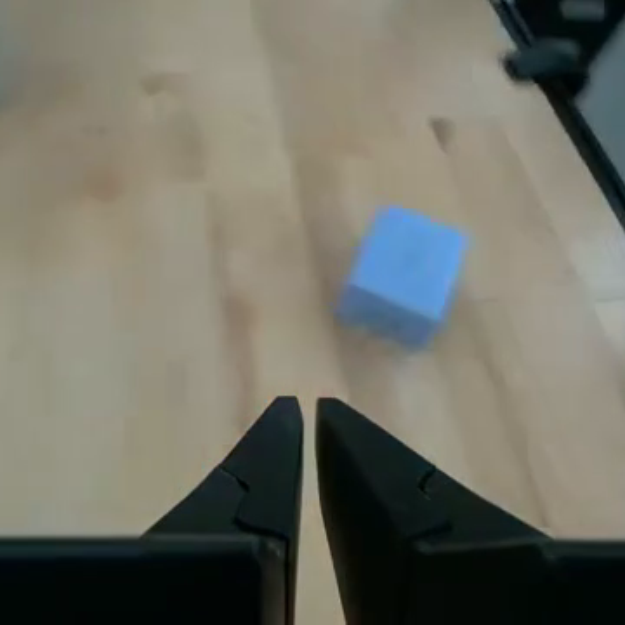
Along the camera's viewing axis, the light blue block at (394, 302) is 0.249 meters out.
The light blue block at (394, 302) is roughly 0.046 meters across.
